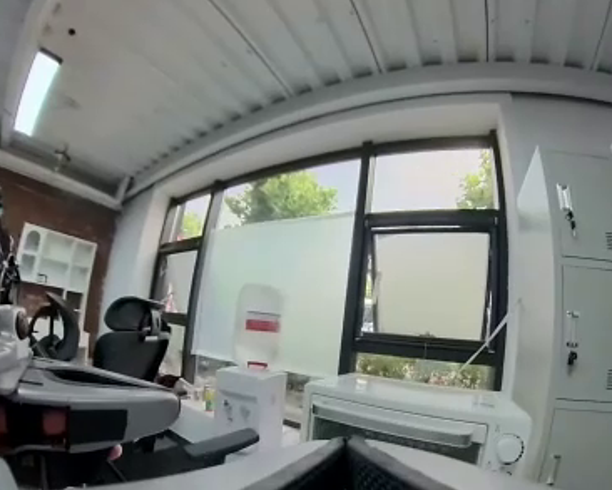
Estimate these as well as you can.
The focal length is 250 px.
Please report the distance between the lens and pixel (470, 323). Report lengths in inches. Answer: about 49.2 inches
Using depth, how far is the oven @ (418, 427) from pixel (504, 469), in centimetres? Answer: about 16.3 centimetres
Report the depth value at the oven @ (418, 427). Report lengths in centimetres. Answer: about 29.7 centimetres
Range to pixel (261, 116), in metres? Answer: about 2.158 metres
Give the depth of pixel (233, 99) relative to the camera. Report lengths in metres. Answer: about 2.128 metres
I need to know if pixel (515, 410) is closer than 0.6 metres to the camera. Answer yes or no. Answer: yes
